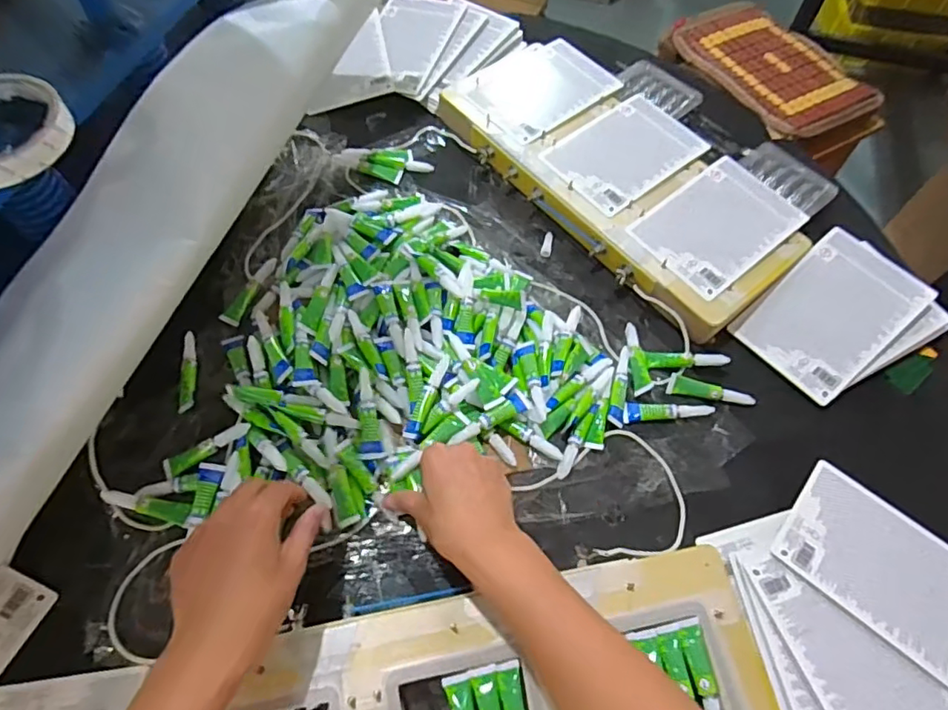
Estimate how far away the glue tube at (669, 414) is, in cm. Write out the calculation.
Edge pixels: (623, 412), (714, 412)
Real span: about 8.5 cm
Apparent span = 714 - 623 = 91 px
Focal length: about 570 px
Depth = focal length * real span / apparent span = 570 * 8.5 / 91 = 53.2 cm
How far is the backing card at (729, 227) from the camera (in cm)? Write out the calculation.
Edge pixels: (667, 269), (768, 185)
Real span: about 13.9 cm
Apparent span = sqrt((768 - 667)^2 + (269 - 185)^2) = 131 px
Depth = focal length * real span / apparent span = 570 * 13.9 / 131 = 60.5 cm
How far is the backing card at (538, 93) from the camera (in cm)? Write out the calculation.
Edge pixels: (479, 125), (593, 61)
Real span: about 15.9 cm
Apparent span = sqrt((593 - 479)^2 + (125 - 61)^2) = 131 px
Depth = focal length * real span / apparent span = 570 * 15.9 / 131 = 69.2 cm
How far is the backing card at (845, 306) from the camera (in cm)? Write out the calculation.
Edge pixels: (775, 370), (889, 260)
Real span: about 16.0 cm
Apparent span = sqrt((889 - 775)^2 + (370 - 260)^2) = 158 px
Depth = focal length * real span / apparent span = 570 * 16.0 / 158 = 57.7 cm
